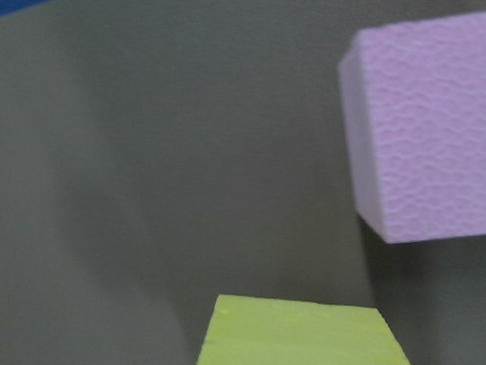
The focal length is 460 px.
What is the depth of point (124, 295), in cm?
20.7
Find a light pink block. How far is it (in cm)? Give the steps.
Pixel: (458, 103)
Endpoints: (454, 17), (477, 233)
Size in the image = √((477 − 454)² + (233 − 17)²) = 217 px
Real size ≈ 6.1 cm
Distance from the camera = focal length × real size / size in the image = 460 × 6.1 / 217 = 12.9 cm
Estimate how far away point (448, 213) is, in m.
0.13
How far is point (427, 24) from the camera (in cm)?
12.5
